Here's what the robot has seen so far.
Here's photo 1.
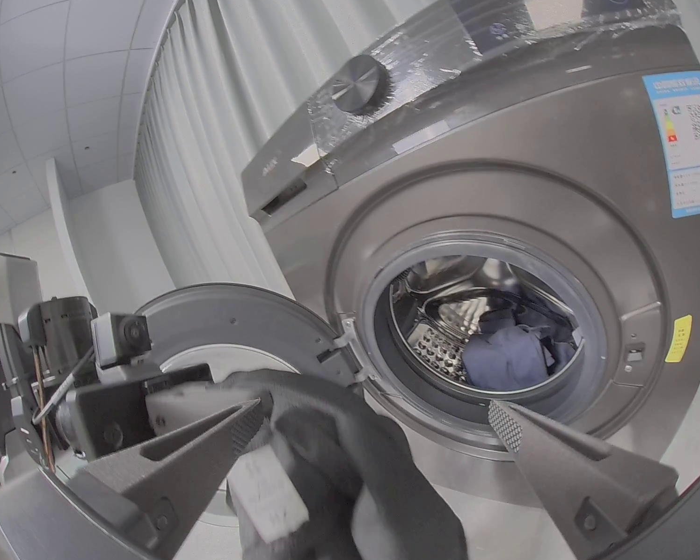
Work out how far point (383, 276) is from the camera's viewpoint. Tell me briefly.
I'd say 12.0 inches.

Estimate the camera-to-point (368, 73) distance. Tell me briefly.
7.2 inches.

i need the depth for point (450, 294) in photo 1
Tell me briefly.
That's 23.5 inches.

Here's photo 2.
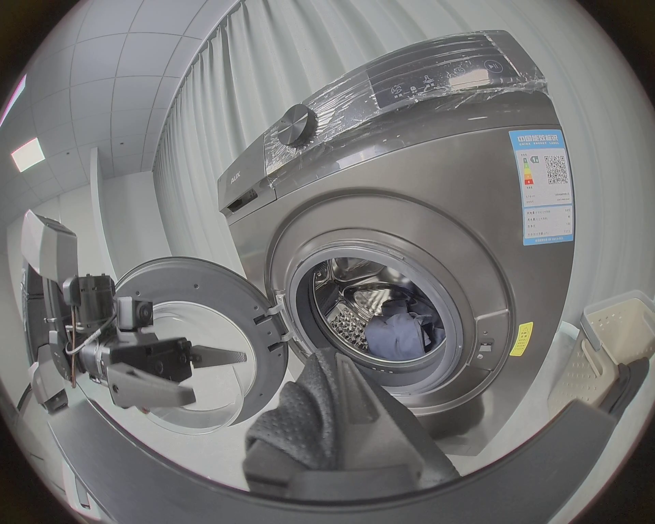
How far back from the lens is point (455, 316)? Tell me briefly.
I'd estimate 7.4 inches.

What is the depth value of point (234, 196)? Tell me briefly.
Roughly 12.9 inches.

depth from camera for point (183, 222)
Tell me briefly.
The camera is 76.2 inches from point (183, 222).

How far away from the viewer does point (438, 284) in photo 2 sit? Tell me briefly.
That's 7.5 inches.

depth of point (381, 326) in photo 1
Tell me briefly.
About 15.0 inches.

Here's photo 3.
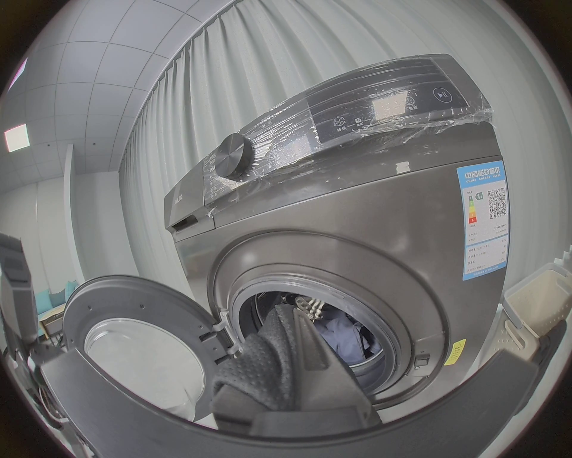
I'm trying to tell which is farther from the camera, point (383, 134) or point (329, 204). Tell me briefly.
Point (329, 204) is the more distant one.

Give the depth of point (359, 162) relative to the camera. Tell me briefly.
Roughly 5.0 inches from the viewpoint.

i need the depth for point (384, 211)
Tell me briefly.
5.0 inches, roughly.

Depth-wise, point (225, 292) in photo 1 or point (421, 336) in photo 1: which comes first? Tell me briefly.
It looks like point (225, 292) in photo 1 is nearer.

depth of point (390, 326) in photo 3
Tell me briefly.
The camera is 5.9 inches from point (390, 326) in photo 3.

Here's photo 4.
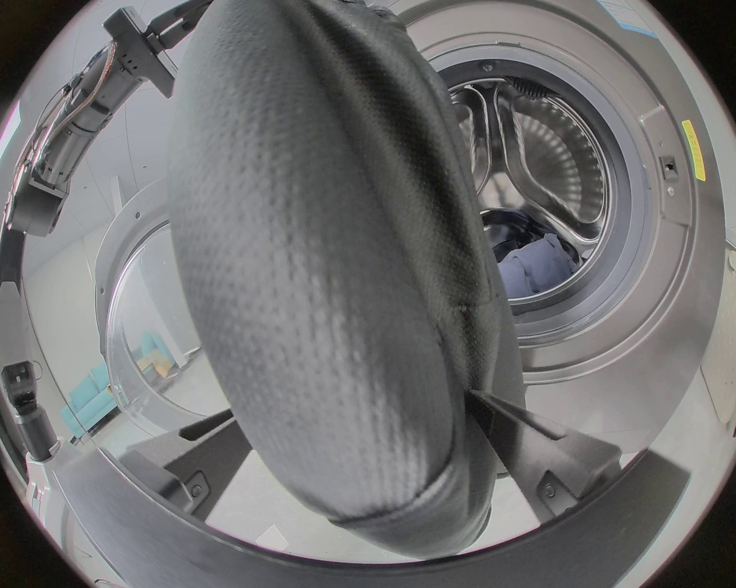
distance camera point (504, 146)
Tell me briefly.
It's roughly 11.8 inches from the lens.

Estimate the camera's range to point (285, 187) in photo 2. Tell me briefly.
Around 10.1 inches.

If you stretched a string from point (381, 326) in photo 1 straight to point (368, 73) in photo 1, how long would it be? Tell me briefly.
Around 13.2 inches, point to point.

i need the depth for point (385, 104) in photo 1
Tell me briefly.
7.6 inches, roughly.

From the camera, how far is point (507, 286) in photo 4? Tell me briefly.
Roughly 11.8 inches from the viewpoint.

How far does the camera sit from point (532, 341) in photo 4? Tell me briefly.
That's 7.5 inches.

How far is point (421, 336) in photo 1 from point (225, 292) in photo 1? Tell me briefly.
19.7 inches or so.

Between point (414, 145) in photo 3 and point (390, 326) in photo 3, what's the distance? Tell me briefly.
Approximately 8.0 inches.

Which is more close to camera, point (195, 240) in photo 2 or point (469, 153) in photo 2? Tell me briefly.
Should be point (469, 153) in photo 2.

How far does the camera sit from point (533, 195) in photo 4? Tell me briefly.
Depth: 12.5 inches.

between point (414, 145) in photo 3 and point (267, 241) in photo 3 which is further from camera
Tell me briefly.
Point (267, 241) in photo 3 lies farther out.

